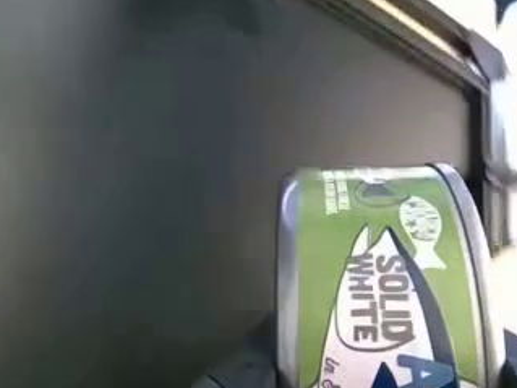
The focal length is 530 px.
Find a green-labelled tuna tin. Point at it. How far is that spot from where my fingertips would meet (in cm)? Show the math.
Where the fingertips would meet: at (380, 331), depth ~ 10.9 cm
Green-labelled tuna tin: at (391, 344), depth ~ 7.7 cm
Forward = object depth - fingertip depth = 7.7 - 10.9 = -3.2 cm
Right of the fingertips ~ -0.1 cm
Down from the fingertips ~ -0.3 cm
Distance = sqrt(forward**2 + right**2 + down**2) = sqrt((-3.2)**2 + (-0.1)**2 + (-0.3)**2) = 3.2 cm
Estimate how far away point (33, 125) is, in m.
0.33
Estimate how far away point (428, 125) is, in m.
0.59
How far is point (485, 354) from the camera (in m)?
0.08
